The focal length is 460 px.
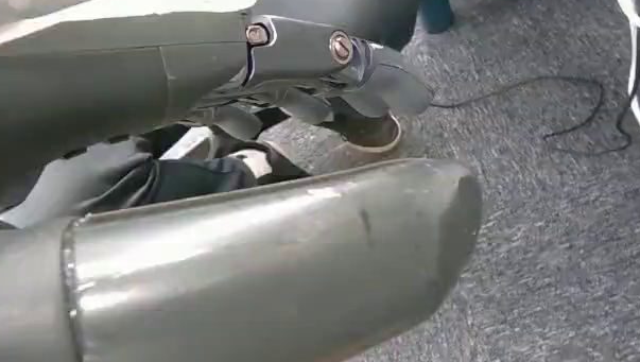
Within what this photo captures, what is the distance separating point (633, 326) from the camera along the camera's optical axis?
59.7 centimetres

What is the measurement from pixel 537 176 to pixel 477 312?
0.266 metres

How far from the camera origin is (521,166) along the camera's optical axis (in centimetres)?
82.6

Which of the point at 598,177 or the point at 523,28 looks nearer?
the point at 598,177

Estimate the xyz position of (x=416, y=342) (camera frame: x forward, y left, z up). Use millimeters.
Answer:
(730, -158, -264)

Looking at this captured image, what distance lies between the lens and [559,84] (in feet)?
2.912

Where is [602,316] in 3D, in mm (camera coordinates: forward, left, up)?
(621, -393, -189)

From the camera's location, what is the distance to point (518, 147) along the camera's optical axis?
2.800 ft

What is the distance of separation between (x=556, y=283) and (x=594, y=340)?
0.095 meters

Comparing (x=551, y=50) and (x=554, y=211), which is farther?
(x=551, y=50)

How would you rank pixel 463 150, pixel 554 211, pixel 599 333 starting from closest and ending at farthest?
pixel 599 333, pixel 554 211, pixel 463 150

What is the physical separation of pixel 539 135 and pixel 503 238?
219mm

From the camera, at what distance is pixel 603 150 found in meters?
0.767

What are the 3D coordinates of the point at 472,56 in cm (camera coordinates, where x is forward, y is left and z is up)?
(104.0, -33.9, 27.4)

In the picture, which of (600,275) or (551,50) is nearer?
(600,275)

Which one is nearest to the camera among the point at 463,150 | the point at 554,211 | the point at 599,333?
the point at 599,333

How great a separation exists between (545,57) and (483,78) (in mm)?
121

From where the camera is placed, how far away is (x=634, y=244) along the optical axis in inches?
25.84

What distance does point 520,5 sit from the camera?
41.66 inches

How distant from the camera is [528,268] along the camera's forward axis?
2.336 feet

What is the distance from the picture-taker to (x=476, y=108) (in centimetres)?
95.4

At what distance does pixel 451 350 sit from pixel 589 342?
0.624ft

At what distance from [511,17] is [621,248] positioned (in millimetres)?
605
